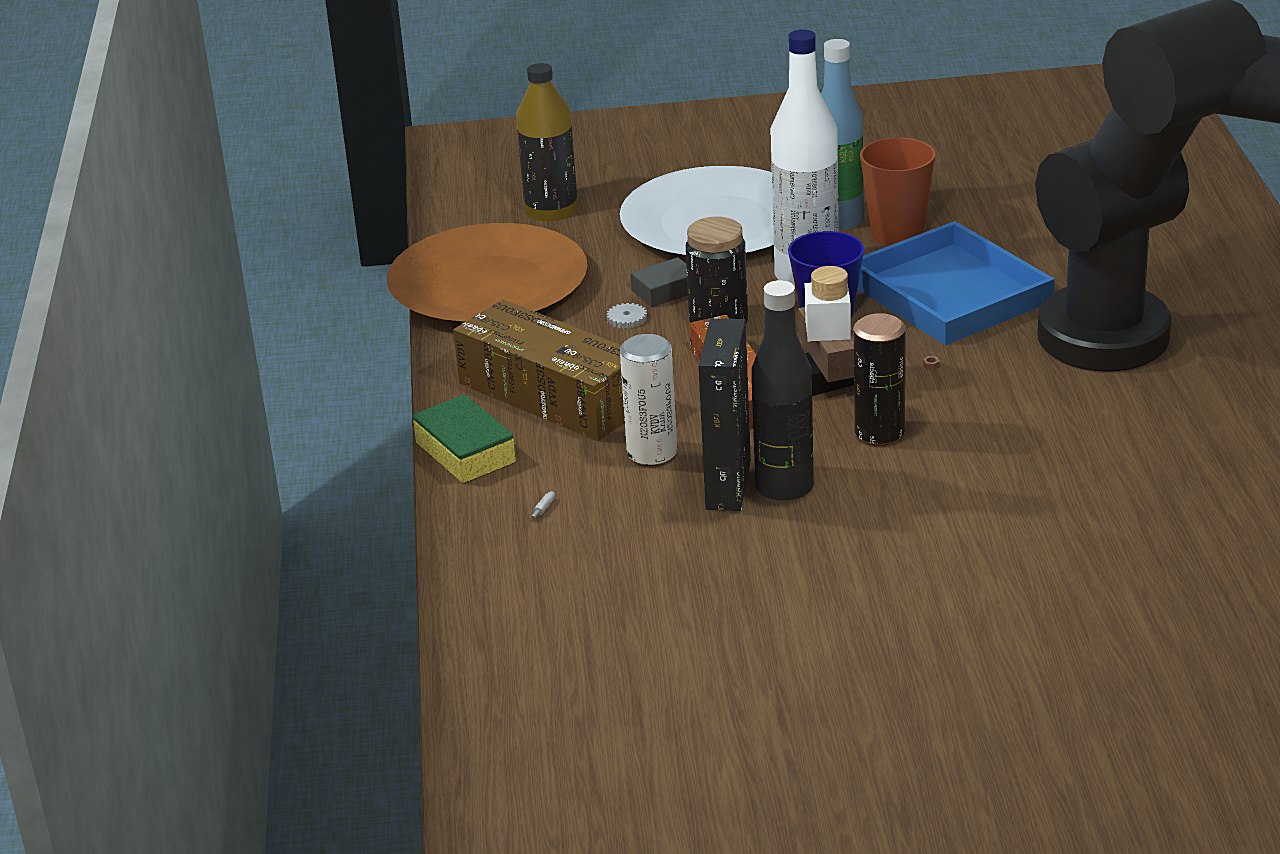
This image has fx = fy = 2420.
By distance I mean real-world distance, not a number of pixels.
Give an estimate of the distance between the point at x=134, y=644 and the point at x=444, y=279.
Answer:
Roughly 0.82 m.
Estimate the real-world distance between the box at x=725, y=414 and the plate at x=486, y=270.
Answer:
Around 0.60 m.
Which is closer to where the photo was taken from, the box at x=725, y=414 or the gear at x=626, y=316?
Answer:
It's the box.
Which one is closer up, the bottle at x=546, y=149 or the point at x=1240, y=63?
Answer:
The closer one is the point at x=1240, y=63.
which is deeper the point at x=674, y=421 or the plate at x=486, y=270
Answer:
The plate at x=486, y=270 is the farther one.
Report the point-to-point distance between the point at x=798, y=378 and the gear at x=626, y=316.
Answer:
Approximately 0.43 m.
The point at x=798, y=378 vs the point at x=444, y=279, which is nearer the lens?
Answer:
It's the point at x=798, y=378.
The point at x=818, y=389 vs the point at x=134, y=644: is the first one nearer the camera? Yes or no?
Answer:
No.
